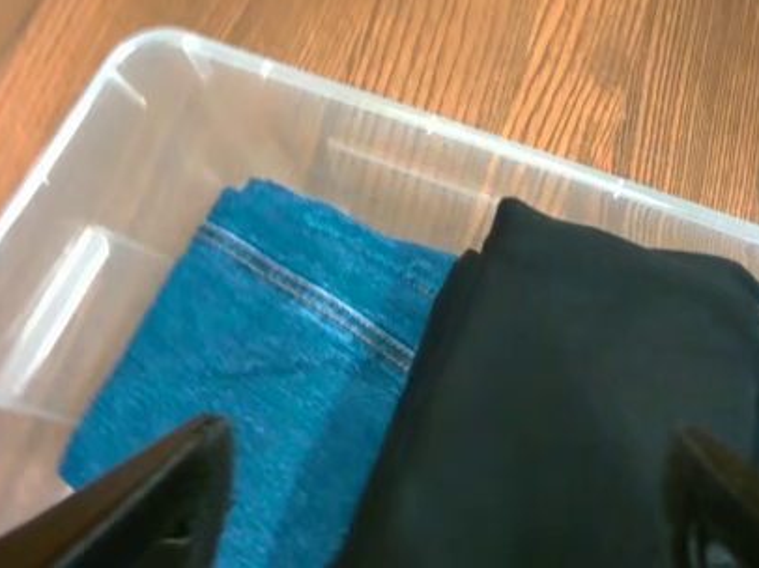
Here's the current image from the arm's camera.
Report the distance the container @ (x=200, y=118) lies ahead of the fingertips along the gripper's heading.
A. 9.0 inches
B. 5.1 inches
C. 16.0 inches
A. 9.0 inches
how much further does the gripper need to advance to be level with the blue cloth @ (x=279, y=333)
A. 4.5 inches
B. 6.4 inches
B. 6.4 inches
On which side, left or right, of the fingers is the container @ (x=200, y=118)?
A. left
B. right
A. left
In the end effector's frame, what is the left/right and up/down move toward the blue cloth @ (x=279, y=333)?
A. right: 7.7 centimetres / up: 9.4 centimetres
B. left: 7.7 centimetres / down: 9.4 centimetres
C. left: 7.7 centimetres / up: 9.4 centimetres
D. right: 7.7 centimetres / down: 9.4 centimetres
B. left: 7.7 centimetres / down: 9.4 centimetres
